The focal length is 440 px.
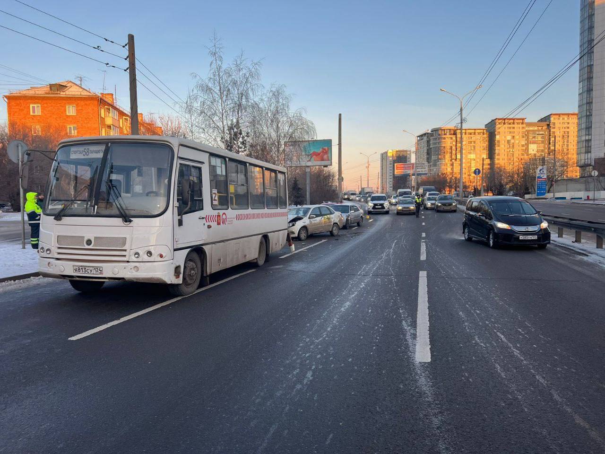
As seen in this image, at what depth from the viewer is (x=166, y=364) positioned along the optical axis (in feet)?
14.7

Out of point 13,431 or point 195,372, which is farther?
point 195,372

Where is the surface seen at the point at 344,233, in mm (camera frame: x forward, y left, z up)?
(22109, -2082, -341)

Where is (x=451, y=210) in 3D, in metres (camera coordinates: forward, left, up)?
(41.66, -13.94, 1.57)

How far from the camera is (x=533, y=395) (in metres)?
3.67

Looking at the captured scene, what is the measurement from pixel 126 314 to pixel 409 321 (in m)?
4.02

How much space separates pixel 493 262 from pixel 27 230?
2261cm

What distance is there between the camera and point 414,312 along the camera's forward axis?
254 inches

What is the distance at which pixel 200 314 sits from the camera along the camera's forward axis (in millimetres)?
6480

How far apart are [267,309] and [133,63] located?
1222 centimetres

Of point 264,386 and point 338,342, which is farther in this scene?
point 338,342

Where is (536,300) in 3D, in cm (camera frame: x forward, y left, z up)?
(718, -378, -118)

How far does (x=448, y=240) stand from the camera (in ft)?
57.2

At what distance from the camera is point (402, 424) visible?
3.23 meters

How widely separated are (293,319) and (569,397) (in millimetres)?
3390

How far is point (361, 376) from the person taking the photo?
4.13 m

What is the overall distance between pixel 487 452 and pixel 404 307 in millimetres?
3915

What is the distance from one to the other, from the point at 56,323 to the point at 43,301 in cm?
165

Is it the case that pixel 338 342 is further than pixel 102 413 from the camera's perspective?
Yes

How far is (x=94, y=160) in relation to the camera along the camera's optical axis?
7.10 metres

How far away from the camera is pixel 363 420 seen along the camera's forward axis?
3.29 metres

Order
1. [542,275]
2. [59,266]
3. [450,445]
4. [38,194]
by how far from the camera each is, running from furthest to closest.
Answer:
[38,194] > [542,275] > [59,266] > [450,445]

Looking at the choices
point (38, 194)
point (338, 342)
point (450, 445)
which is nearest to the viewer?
point (450, 445)
